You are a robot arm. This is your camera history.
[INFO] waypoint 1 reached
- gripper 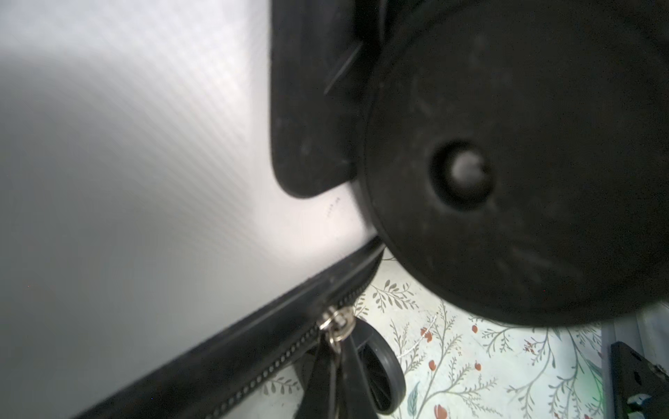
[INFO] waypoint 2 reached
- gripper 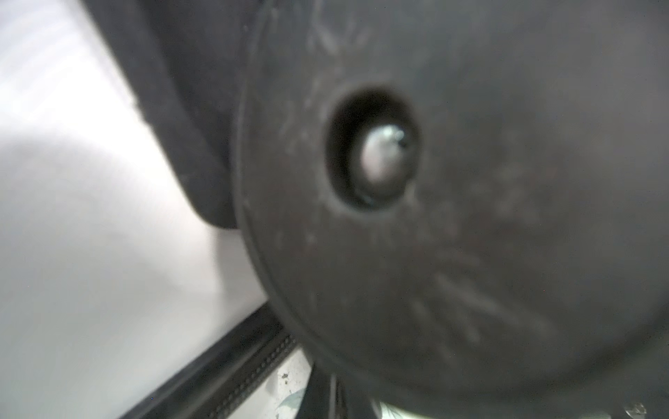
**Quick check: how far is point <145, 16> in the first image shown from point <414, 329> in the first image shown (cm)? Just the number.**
25.3

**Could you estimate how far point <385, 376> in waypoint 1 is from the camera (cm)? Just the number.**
13.5

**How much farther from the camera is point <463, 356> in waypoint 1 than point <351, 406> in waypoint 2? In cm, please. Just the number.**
15.7

